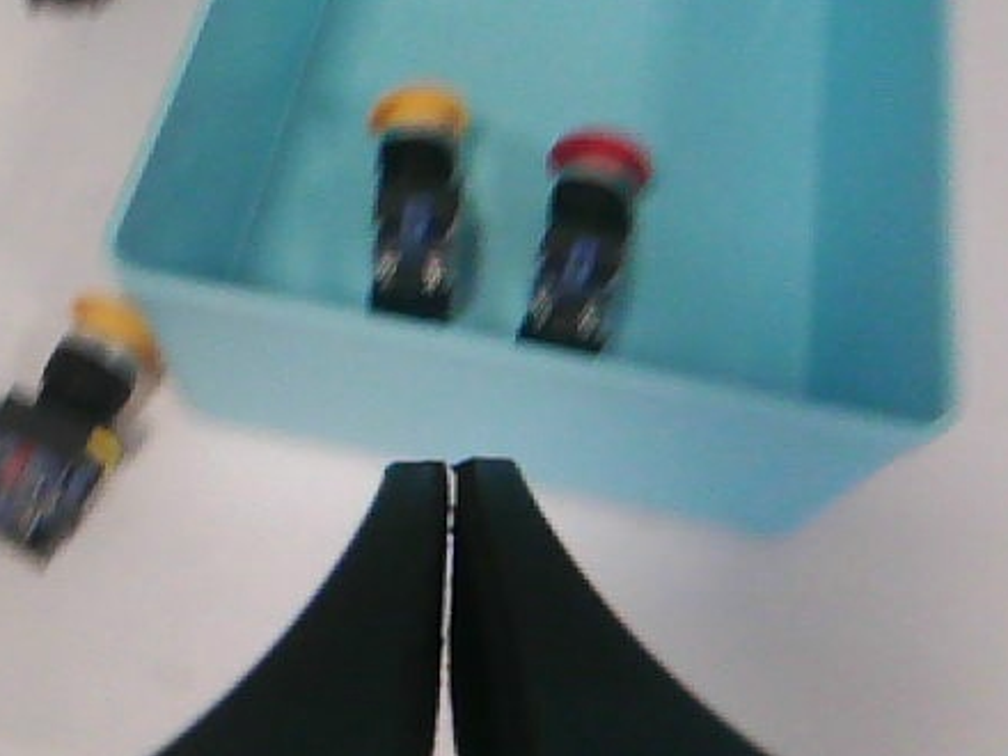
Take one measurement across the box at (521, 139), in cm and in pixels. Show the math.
True size ≈ 24.4 cm
Opposite edges: (152, 139), (947, 139)
Apparent size = 947 - 152 = 795 px
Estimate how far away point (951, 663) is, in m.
0.38
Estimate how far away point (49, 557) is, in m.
0.37
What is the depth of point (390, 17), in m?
0.52
